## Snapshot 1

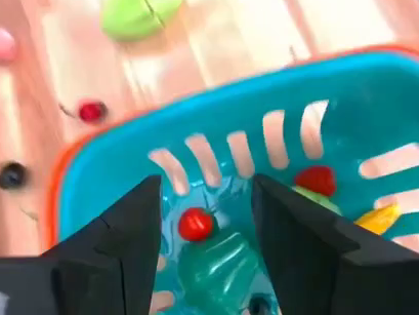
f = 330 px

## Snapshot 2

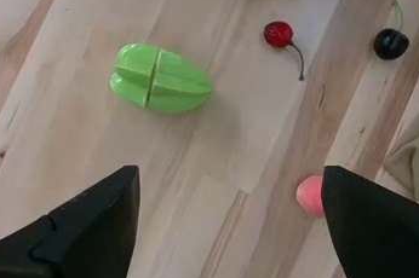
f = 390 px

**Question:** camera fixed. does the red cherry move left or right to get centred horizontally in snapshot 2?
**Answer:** left

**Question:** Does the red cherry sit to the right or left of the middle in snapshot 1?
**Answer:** right

